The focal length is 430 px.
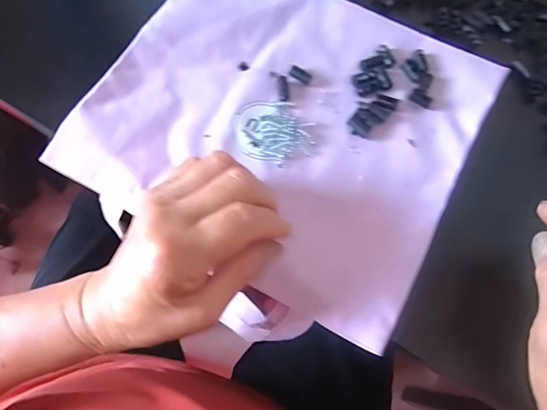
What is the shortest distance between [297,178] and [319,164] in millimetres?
21

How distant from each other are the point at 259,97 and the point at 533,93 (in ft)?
0.702

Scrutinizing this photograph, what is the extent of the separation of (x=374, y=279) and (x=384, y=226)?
38 millimetres

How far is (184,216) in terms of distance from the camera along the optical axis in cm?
22.2

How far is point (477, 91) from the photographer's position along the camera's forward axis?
34.2 centimetres

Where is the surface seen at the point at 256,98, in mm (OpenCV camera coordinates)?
(-13, -81, 327)

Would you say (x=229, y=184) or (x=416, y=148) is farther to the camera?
(x=416, y=148)

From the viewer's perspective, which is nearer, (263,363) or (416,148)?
(416,148)

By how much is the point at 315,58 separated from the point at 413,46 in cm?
8.0

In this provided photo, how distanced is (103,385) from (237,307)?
126 mm

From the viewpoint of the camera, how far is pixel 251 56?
1.118ft

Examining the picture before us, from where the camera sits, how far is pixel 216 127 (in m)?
0.315

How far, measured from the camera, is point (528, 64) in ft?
1.174

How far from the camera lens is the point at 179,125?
312mm

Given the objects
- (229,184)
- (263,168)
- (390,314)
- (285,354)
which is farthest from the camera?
(285,354)

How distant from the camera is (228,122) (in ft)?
1.041

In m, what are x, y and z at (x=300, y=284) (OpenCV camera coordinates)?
(0.017, 0.052, 0.282)

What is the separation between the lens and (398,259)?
0.289 metres

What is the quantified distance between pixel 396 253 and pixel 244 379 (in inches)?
11.91

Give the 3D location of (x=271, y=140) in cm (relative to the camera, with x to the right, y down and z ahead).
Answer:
(-0.2, -4.7, 31.5)

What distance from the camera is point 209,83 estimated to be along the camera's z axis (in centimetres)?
32.9

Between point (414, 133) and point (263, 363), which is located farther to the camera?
point (263, 363)

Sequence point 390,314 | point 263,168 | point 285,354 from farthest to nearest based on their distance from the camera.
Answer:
point 285,354
point 263,168
point 390,314
